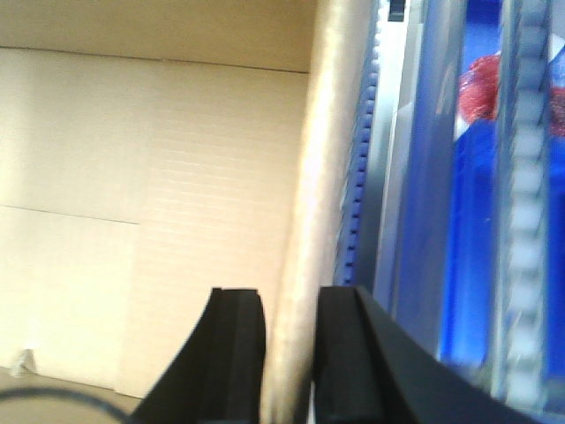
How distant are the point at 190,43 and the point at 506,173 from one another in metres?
0.305

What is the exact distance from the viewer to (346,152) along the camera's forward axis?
12.2 cm

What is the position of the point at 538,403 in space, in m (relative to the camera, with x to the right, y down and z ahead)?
(0.206, 0.166, 0.359)

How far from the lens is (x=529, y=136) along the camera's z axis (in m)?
0.428

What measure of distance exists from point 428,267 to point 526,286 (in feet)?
0.265

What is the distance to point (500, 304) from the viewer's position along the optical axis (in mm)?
383

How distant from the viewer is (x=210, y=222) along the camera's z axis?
0.330 metres

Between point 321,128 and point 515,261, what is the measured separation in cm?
34.5

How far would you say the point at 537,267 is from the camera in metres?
0.389

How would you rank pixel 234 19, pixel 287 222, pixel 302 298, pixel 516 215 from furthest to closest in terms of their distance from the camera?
pixel 516 215 > pixel 287 222 > pixel 234 19 > pixel 302 298

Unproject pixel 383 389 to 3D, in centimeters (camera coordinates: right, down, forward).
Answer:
(1.8, 3.4, 7.9)

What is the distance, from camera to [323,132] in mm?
116

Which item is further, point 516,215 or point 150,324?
point 516,215

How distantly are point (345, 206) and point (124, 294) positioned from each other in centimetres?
20.0

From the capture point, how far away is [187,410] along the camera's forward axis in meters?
0.074

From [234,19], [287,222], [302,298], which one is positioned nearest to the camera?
[302,298]

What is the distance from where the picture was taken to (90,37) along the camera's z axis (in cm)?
31.9

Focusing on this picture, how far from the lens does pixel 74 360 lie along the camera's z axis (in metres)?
0.336

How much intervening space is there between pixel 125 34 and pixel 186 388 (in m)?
0.282

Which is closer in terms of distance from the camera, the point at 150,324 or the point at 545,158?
the point at 150,324

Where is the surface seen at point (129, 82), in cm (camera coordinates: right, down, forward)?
(-11.9, -8.9, 34.9)

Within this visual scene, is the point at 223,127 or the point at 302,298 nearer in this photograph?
the point at 302,298

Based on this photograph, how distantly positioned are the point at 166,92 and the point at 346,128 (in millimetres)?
253
